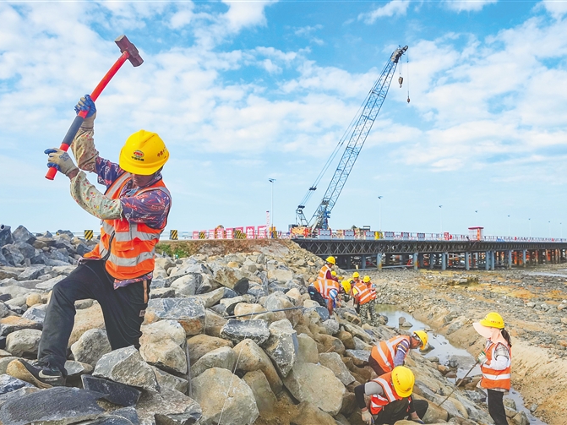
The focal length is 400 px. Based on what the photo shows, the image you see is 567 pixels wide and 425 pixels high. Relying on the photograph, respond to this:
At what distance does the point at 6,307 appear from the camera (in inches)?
185

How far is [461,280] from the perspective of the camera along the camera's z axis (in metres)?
27.5

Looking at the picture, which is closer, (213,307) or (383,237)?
(213,307)

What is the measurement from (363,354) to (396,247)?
1542 inches

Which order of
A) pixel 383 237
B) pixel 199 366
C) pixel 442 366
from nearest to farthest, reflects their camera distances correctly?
pixel 199 366 < pixel 442 366 < pixel 383 237

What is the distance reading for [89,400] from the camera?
2.39m

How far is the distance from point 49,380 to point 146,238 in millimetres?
1139

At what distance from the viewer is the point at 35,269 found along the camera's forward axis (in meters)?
8.60

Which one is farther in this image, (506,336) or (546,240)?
(546,240)

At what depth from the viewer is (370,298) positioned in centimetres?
1255

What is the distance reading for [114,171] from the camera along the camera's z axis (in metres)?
2.99

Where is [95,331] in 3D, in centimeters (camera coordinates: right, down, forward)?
(-159, 101, 339)

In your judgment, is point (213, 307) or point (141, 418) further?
point (213, 307)

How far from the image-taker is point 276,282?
968 cm

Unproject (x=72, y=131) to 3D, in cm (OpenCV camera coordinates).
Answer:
(-143, -55, 271)

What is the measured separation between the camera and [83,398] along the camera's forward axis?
2391mm

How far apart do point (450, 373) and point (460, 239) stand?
4637 centimetres

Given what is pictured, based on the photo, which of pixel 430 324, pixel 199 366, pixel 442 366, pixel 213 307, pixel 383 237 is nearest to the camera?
pixel 199 366

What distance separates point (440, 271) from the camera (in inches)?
1551

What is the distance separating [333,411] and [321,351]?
1.39 m

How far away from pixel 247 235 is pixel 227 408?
93.7 feet

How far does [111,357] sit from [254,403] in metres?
1.25

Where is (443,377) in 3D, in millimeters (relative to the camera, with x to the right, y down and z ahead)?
(3614, 3732, 9014)
